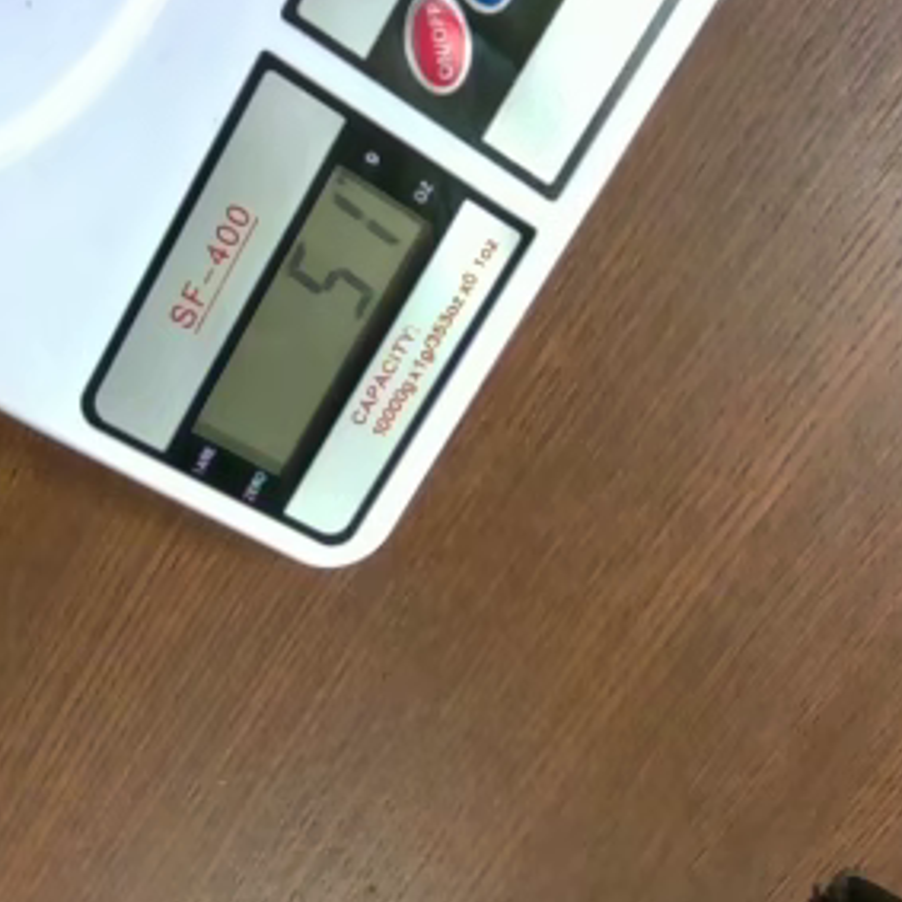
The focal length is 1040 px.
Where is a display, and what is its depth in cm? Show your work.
Position in the image: (342, 266)
Edges: (230, 450), (385, 194)
Size in the image = √((385 - 230)² + (450 - 194)²) = 299 px
Physical size ≈ 5.2 cm
Distance = focal length · physical size / size in the image = 1040 · 5.2 / 299 = 18.1 cm
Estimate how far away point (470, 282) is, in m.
0.18
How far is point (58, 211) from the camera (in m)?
0.17
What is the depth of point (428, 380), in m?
0.19
